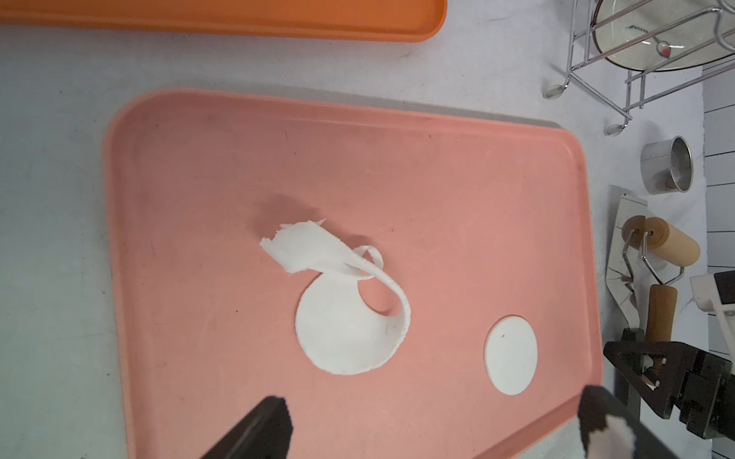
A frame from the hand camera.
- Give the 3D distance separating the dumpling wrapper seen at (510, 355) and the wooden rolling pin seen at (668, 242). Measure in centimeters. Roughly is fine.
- 25 centimeters
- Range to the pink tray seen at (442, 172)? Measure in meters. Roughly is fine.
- 0.26 meters
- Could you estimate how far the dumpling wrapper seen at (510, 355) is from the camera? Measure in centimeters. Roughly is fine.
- 28 centimeters
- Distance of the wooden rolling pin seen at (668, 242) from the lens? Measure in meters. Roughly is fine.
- 0.34 meters
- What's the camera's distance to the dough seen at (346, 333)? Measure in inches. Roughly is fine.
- 9 inches
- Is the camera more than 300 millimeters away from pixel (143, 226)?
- No
